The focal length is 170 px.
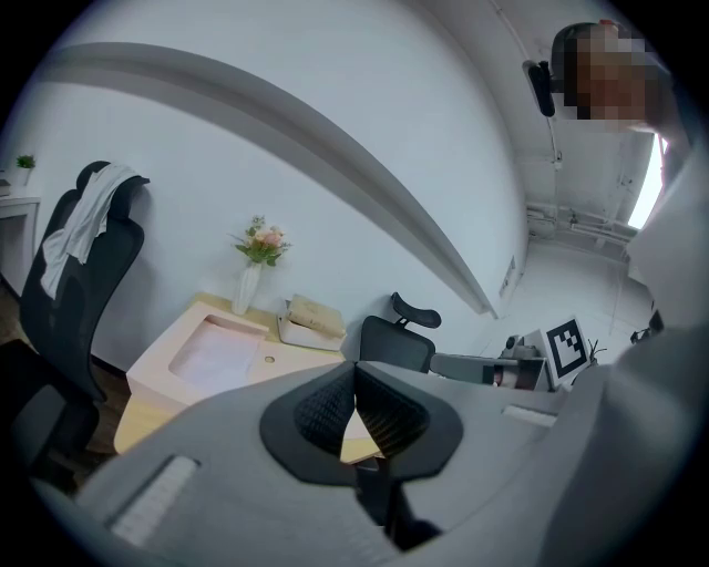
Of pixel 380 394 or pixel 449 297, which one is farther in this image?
pixel 449 297

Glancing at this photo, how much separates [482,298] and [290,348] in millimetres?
2155

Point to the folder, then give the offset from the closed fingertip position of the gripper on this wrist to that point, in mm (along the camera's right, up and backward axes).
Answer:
[223, 347], offset (-376, -127, -263)

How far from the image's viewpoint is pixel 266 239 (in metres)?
0.489

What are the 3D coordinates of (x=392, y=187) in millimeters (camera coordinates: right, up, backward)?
(166, 437, -703)

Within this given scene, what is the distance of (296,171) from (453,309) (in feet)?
5.717

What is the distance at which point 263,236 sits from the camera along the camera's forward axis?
48.4 centimetres

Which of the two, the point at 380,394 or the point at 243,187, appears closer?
the point at 380,394

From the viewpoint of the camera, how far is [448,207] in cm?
82.9

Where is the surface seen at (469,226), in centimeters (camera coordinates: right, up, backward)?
(77.9, 38.7, -100.1)

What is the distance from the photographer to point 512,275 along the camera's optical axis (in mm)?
2112

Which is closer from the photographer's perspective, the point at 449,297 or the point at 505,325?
the point at 449,297

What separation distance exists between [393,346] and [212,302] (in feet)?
3.077

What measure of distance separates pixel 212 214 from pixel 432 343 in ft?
4.501

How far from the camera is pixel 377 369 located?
0.093m

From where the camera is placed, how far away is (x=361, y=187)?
72.8 cm

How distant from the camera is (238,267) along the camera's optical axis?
1.946 feet

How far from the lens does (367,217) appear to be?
0.794 metres
